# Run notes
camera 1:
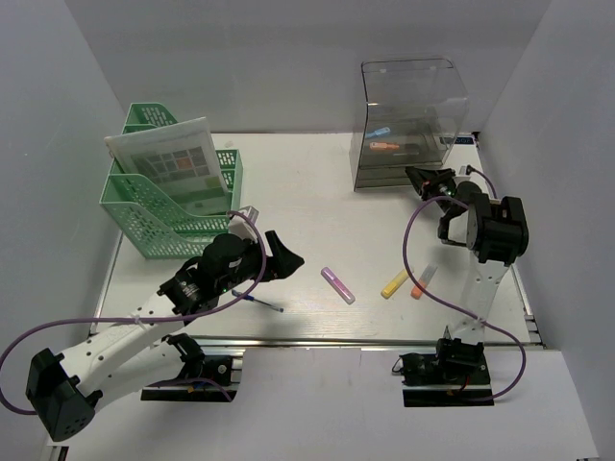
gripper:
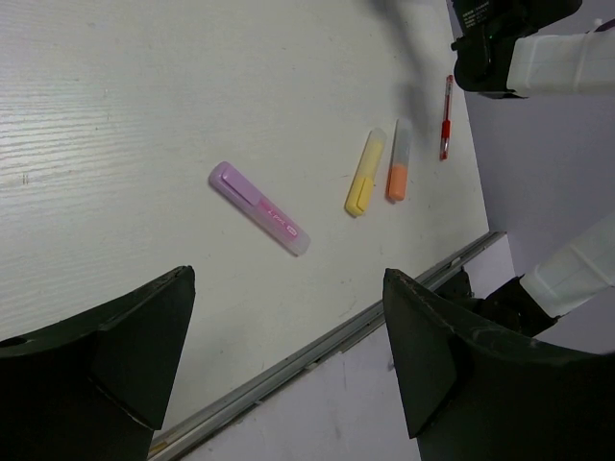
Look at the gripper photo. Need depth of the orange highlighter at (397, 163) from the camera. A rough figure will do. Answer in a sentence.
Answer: Relative to the camera, the orange highlighter at (397, 163) sits at a depth of 482 millimetres.
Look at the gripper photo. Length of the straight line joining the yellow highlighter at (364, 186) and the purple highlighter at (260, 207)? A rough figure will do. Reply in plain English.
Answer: Straight-line distance, the yellow highlighter at (364, 186) to the purple highlighter at (260, 207): 147 millimetres.
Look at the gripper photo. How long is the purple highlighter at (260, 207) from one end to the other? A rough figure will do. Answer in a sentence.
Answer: The estimated length of the purple highlighter at (260, 207) is 118 millimetres.
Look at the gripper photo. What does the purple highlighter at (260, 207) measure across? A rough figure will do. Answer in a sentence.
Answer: To fit around the purple highlighter at (260, 207), the fingers should spread 23 millimetres.
